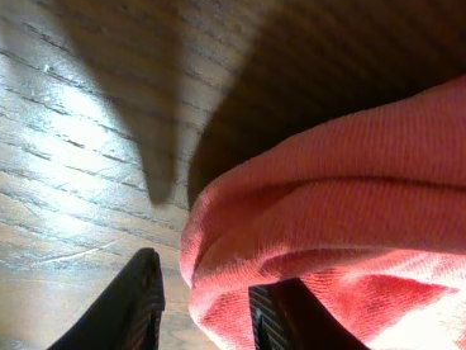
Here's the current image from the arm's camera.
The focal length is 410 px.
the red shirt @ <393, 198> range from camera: 0.070 metres
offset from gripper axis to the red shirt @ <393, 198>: Right by 0.033 metres, up by 0.030 metres
